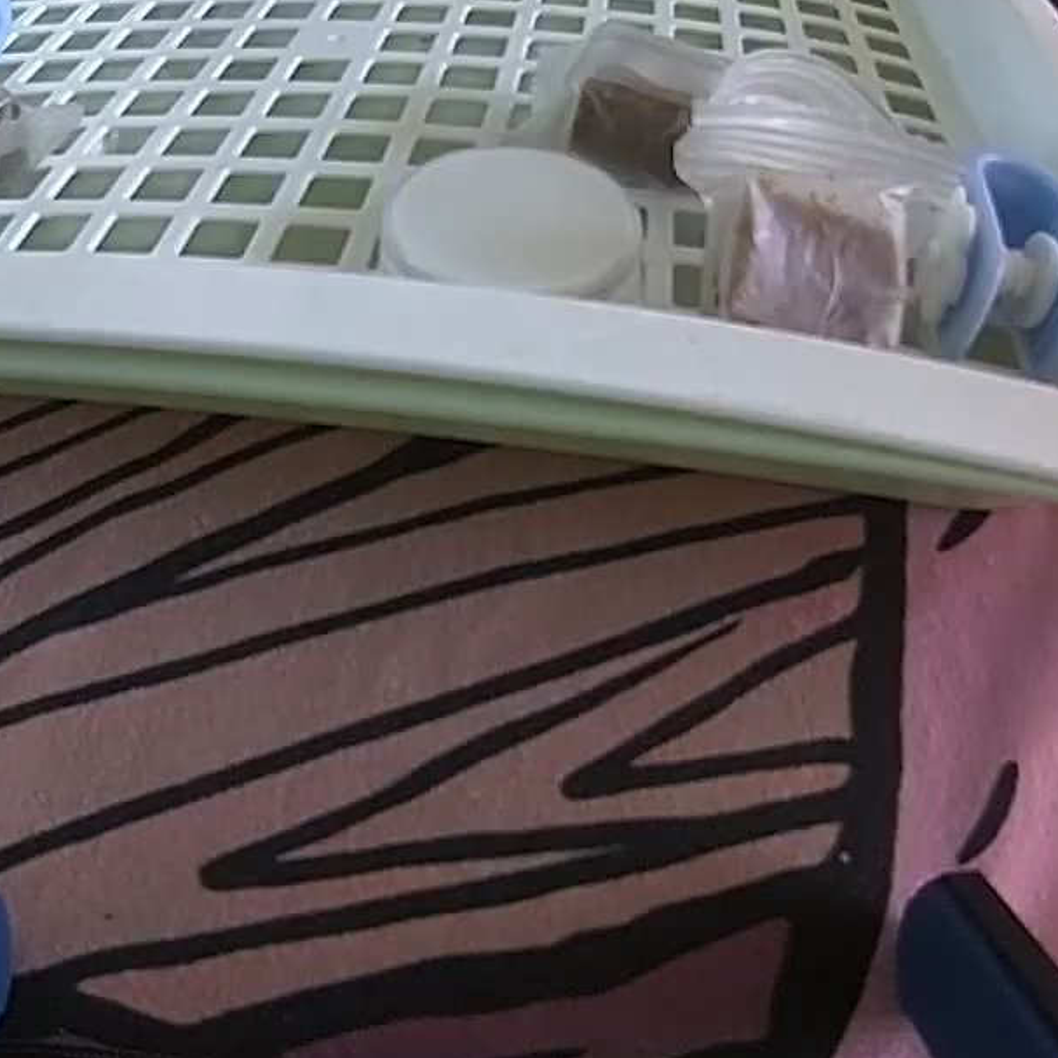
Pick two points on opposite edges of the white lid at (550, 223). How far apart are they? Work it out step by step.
Actual size ≈ 3.7 cm
Edge pixels: (391, 204), (642, 234)
Apparent size = sqrt((642 - 391)^2 + (234 - 204)^2) = 253 px
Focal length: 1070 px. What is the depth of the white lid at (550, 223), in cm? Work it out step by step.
Distance from the camera = focal length * actual size / apparent size = 1070 * 3.7 / 253 = 15.6 cm
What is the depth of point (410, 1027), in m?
0.107
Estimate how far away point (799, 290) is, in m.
0.132
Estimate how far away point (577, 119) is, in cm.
17.1
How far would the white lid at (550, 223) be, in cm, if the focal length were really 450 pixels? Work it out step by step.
Distance from the camera = focal length * actual size / apparent size = 450 * 3.7 / 253 = 6.6 cm
